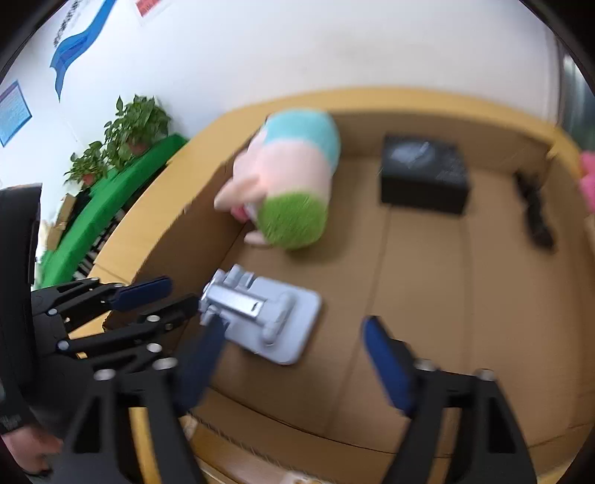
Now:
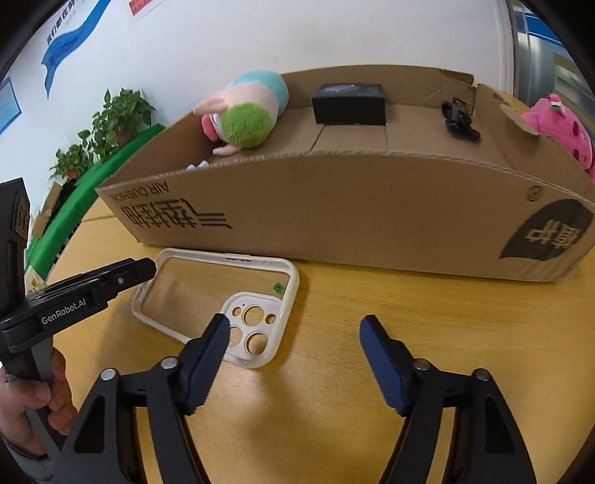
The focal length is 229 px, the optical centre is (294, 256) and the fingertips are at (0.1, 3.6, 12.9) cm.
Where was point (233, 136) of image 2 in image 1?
[278, 243]
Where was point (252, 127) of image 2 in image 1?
[305, 233]
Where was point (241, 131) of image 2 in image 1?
[289, 237]
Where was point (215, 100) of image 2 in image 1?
[247, 181]
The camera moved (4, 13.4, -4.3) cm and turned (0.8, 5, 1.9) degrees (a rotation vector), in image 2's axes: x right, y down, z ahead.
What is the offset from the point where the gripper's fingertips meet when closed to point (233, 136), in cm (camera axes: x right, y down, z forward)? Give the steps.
In image 1: (278, 243)
Lens distortion: too large to triangulate
Estimated depth: about 24.1 cm
Right of the camera: about -7.2 cm
Down from the camera: about -14.4 cm
From the fingertips = (right, down, depth) - fingertips = (-7.2, -14.4, 24.1) - (0.1, 3.6, 12.9) = (-7.3, -18.0, 11.2) cm
Would the fingertips close on that exact spot? no
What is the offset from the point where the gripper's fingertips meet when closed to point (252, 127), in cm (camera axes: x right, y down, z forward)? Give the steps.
In image 1: (305, 233)
Lens distortion: too large to triangulate
Estimated depth: about 23.3 cm
Right of the camera: about -4.8 cm
Down from the camera: about -15.1 cm
From the fingertips = (right, down, depth) - fingertips = (-4.8, -15.1, 23.3) - (0.1, 3.6, 12.9) = (-4.9, -18.7, 10.4) cm
Would the fingertips close on that exact spot? no
